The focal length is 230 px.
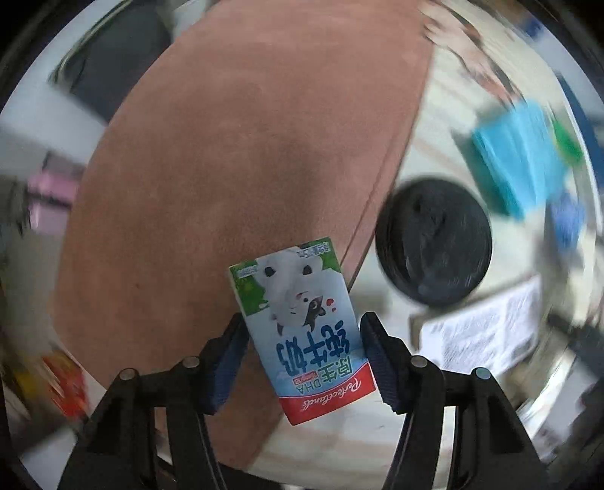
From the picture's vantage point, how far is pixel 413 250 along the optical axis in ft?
0.497

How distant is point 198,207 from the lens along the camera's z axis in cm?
15.6

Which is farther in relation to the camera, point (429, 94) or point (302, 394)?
point (429, 94)

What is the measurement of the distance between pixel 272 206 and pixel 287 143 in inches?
2.03

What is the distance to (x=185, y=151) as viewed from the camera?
0.159 metres

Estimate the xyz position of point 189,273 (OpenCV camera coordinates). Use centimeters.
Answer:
(-8.4, 1.3, 15.4)

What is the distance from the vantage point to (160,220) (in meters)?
0.155

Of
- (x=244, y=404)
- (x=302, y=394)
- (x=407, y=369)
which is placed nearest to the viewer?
(x=407, y=369)

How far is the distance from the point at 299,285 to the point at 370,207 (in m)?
0.086

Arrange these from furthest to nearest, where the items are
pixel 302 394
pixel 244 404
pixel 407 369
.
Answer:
1. pixel 244 404
2. pixel 302 394
3. pixel 407 369

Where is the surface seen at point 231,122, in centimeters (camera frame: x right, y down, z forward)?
(-6.0, -10.9, 16.0)

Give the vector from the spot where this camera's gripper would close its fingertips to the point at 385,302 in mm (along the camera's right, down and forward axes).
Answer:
(57, -2, 24)

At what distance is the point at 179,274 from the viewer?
0.153 m

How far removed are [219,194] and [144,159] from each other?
0.303 feet

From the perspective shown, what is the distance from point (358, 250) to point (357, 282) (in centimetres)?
2.2

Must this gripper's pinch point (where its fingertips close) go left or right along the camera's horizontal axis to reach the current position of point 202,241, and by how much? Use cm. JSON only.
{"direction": "left", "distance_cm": 7.3}

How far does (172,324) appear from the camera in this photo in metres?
0.151

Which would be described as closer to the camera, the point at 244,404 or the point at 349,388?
the point at 349,388

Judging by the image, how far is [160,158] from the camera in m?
0.158

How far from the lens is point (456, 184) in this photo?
0.513ft

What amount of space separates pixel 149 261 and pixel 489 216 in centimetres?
29.6

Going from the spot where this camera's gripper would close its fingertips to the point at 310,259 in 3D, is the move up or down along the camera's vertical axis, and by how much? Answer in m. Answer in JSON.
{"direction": "up", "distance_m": 0.033}

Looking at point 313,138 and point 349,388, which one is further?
point 313,138

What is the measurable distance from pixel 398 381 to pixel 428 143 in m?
0.184

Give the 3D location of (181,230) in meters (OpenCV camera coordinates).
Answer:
(-0.092, -0.019, 0.155)

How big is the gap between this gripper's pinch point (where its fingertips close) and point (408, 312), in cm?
8.0

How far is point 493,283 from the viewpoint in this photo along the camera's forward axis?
0.158 meters
